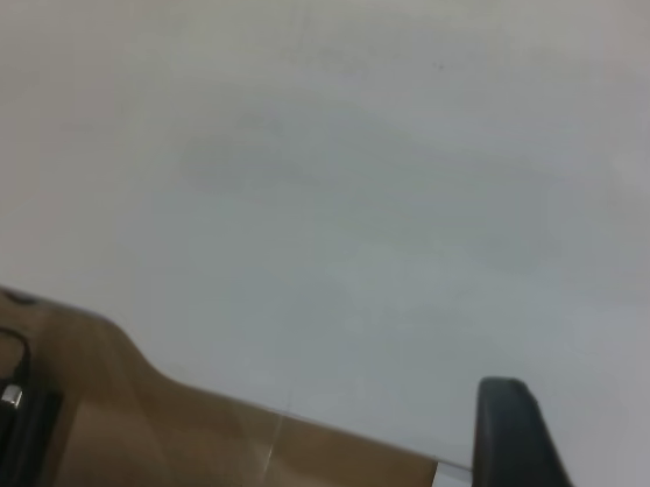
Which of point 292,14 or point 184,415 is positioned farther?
point 184,415

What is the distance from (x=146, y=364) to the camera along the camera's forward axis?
0.417 meters

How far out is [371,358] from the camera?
410mm

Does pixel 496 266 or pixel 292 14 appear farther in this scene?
pixel 292 14

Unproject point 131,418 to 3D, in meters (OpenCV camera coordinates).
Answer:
(-0.324, 0.294, 1.191)

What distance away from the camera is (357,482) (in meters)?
1.142

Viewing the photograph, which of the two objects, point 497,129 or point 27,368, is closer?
point 497,129

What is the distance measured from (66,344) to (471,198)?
0.986 meters

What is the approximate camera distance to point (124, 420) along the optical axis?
119.1 cm

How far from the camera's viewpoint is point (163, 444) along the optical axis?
1.177m

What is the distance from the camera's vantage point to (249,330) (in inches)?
16.41

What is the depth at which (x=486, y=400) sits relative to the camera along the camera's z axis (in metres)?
0.117

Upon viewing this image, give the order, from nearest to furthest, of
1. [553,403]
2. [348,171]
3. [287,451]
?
[553,403], [348,171], [287,451]

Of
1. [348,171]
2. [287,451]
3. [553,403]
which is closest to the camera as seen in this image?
[553,403]

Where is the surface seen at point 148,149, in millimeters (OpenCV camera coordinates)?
(-113, -60, 457)

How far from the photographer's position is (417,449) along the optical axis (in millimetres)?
393

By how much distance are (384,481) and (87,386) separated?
20.63 inches

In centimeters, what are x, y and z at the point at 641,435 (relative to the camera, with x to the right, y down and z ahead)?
(17.5, 10.6, 39.2)

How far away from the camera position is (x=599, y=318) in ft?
1.358

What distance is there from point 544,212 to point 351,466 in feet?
2.672

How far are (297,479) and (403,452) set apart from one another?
768 millimetres

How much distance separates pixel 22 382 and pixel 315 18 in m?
0.975

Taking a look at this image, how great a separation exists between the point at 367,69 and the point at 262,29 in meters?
0.077
